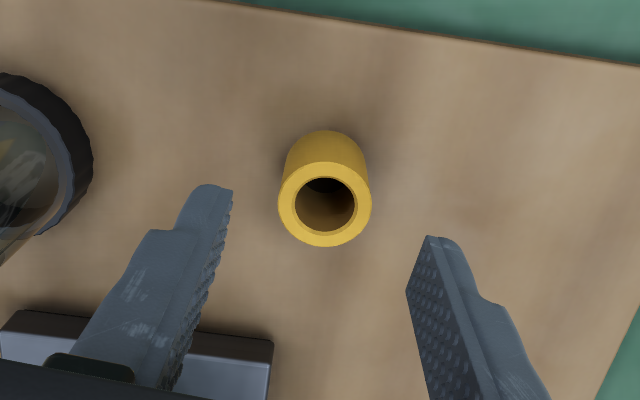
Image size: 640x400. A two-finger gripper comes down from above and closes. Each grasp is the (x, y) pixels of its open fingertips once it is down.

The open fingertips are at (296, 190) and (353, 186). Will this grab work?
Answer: No

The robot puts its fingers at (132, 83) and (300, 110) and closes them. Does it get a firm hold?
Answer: No

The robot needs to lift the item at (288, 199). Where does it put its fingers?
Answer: [[252, 175], [397, 178]]

